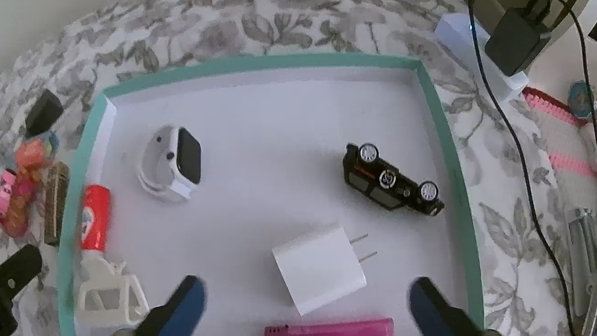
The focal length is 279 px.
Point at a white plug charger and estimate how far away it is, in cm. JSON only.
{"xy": [320, 273], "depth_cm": 14.9}
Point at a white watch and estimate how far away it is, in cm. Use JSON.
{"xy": [173, 165], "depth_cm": 16.3}
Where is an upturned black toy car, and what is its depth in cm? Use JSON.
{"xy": [393, 180], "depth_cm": 16.4}
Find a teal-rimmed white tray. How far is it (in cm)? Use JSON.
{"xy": [449, 153], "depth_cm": 18.1}
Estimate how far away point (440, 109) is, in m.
0.18
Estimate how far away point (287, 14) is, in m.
0.25
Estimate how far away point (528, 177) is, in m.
0.20
